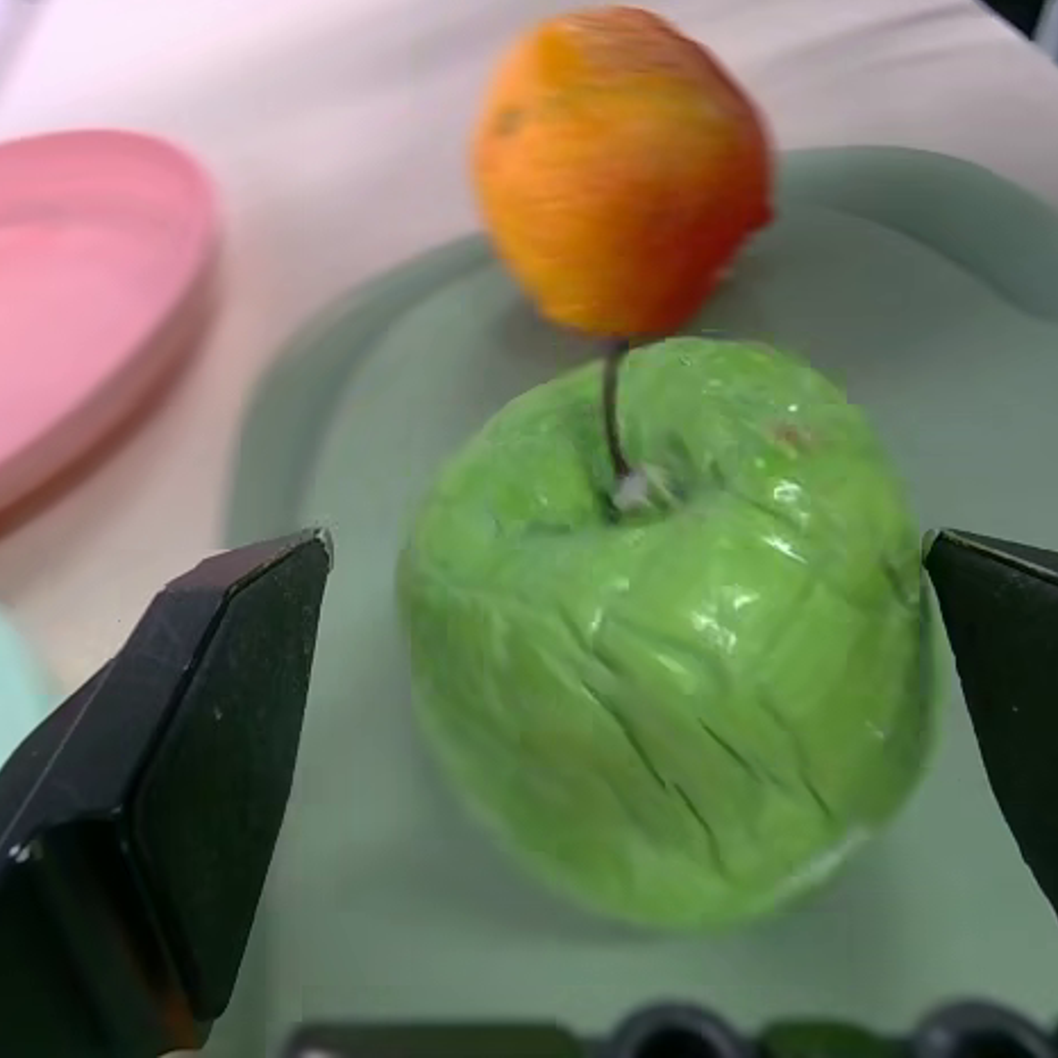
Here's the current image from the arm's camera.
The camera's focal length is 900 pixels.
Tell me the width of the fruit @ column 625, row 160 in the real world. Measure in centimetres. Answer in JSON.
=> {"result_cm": 6.3}
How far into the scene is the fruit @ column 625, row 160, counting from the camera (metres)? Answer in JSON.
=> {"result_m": 0.174}
